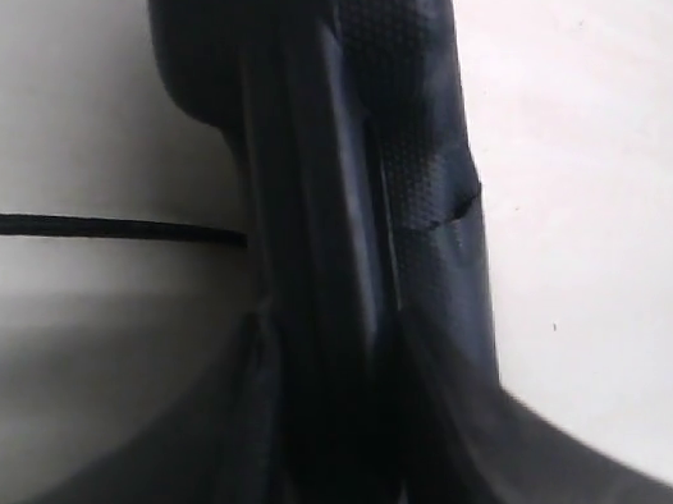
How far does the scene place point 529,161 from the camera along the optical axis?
425 millimetres

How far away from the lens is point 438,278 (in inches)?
4.87

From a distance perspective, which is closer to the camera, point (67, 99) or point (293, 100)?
point (293, 100)

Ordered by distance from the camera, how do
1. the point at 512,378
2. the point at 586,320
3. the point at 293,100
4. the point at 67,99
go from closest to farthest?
the point at 293,100 → the point at 67,99 → the point at 512,378 → the point at 586,320

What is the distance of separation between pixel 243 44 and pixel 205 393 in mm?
54

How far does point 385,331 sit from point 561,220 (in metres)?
0.378

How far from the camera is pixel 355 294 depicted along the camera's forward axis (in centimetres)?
9.9

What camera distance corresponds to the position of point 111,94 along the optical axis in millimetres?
231

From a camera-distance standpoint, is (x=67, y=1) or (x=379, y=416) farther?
(x=67, y=1)

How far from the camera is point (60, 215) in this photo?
0.217 meters

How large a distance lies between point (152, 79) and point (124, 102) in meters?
0.016

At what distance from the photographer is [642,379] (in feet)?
1.678

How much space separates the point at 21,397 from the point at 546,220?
34.4 centimetres

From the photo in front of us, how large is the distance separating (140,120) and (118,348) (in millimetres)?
84

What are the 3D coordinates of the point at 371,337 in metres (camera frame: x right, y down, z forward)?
(0.006, 0.013, 0.100)

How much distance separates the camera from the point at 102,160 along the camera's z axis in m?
0.227

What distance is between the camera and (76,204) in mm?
220

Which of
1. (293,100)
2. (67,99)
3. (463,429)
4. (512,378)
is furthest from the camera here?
(512,378)

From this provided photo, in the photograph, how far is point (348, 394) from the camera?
101 millimetres

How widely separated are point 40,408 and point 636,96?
0.524m

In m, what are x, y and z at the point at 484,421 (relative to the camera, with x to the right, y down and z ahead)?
(0.018, 0.020, 0.078)

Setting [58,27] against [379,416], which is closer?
[379,416]

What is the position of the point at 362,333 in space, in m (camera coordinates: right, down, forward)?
(0.004, 0.013, 0.100)
